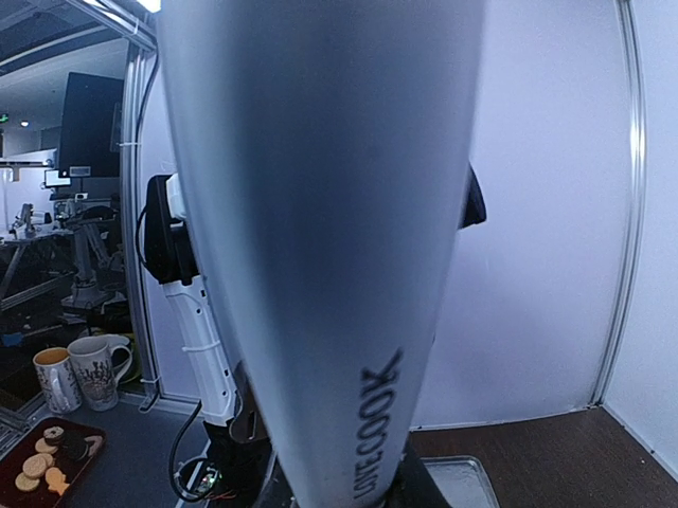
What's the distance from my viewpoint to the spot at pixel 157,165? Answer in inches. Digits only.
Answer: 23.2
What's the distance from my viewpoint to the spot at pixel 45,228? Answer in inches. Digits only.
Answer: 113.7
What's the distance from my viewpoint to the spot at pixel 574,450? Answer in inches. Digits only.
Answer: 19.8
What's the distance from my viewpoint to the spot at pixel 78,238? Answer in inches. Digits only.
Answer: 40.7
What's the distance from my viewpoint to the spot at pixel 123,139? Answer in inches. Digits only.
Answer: 21.9
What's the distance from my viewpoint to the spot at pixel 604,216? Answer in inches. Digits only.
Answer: 23.7
